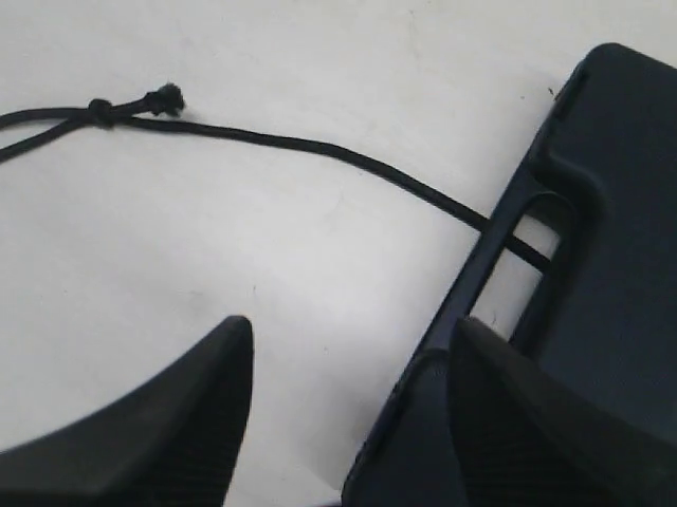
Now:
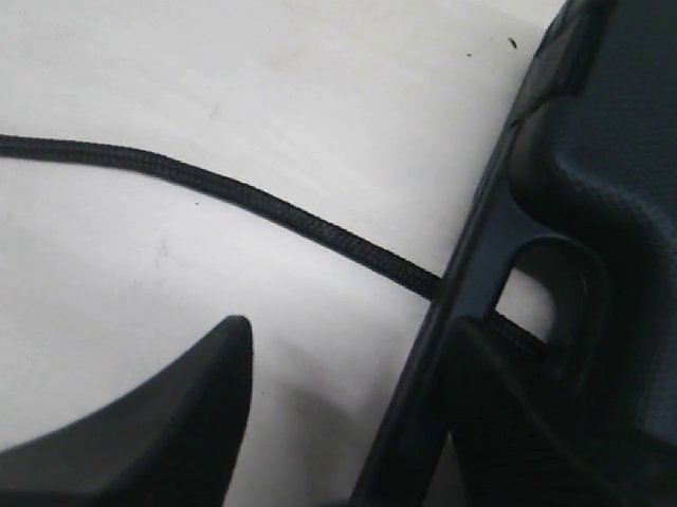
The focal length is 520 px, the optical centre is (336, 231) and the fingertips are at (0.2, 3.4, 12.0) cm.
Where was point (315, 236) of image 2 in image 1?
[423, 194]
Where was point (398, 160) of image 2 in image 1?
[472, 154]
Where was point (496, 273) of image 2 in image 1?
[515, 214]
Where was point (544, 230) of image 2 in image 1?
[545, 189]
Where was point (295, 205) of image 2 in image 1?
[412, 177]
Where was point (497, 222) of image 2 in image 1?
[518, 187]
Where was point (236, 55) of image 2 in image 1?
[384, 90]
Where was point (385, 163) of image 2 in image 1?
[464, 156]
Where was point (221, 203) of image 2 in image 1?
[373, 175]
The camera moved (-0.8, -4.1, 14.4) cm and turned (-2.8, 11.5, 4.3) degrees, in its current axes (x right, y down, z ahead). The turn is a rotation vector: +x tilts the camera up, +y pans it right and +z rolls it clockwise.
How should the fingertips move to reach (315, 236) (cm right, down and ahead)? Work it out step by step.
Same point in image 1: (423, 194)
Lens distortion: small
Corrected for the turn = (423, 194) rotated by (2.8, -11.5, -4.3) degrees = (314, 166)
Disparity in y = 166 - 236 = -70 px
Pixels from centre = 166 - 231 = -65 px
Depth = (focal length * move down - pixels from centre * move ahead) / disparity = (520 * (-4.1) - (-65) * 14.4) / (-70) = (-2132 - (-936)) / (-70) = -1196 / (-70) = 17.1 cm
Right of the camera = (x - centre x) * depth / focal length = (315 - 336) * 17.1 / 520 = -0.7 cm
Down from the camera = (y - centre y) * depth / focal length = (236 - 231) * 17.1 / 520 = 0.2 cm
Offset = (right, down, depth) - fingertips = (-0.7, 0.2, 17.1) - (0.2, 3.4, 12.0) = (-0.9, -3.2, 5.1) cm
Would the fingertips close on that exact spot? no
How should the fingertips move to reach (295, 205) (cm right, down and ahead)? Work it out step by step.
Same point in image 1: (412, 177)
Lens distortion: small
Corrected for the turn = (412, 177) rotated by (2.8, -11.5, -4.3) degrees = (302, 150)
Disparity in y = 150 - 205 = -55 px
Pixels from centre = 150 - 231 = -81 px
Depth = (focal length * move down - pixels from centre * move ahead) / disparity = (520 * (-4.1) - (-81) * 14.4) / (-55) = (-2132 - (-1166.4)) / (-55) = -965.6 / (-55) = 17.6 cm
Right of the camera = (x - centre x) * depth / focal length = (295 - 336) * 17.6 / 520 = -1.4 cm
Down from the camera = (y - centre y) * depth / focal length = (205 - 231) * 17.6 / 520 = -0.9 cm
Offset = (right, down, depth) - fingertips = (-1.4, -0.9, 17.6) - (0.2, 3.4, 12.0) = (-1.6, -4.3, 5.6) cm
Would the fingertips close on that exact spot? no
